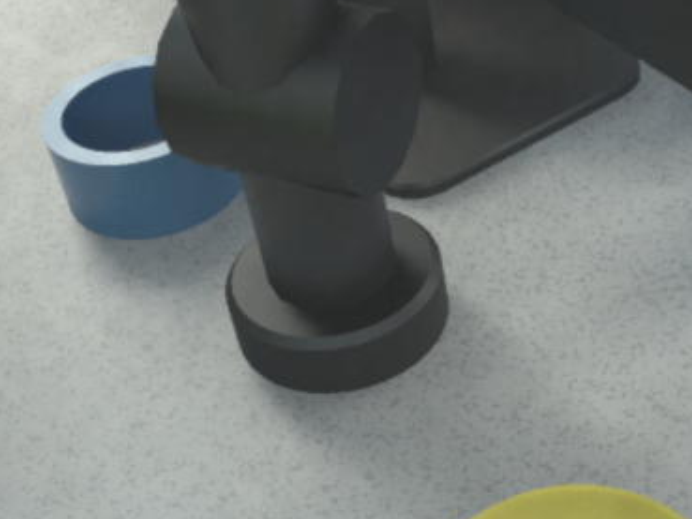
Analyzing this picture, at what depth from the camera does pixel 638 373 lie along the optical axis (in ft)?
2.134

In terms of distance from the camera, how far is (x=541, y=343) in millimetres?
675

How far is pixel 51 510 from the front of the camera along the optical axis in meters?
0.649

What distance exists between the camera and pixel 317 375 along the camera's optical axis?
2.169ft

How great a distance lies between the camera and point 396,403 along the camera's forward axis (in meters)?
0.662

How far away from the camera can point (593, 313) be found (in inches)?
26.92

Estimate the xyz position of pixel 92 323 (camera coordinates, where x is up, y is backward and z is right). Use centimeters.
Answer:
(-3.1, -73.6, -12.0)

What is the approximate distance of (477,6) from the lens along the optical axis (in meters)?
0.880

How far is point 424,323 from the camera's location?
66.6 centimetres

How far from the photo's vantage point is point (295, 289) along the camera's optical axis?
2.163 feet
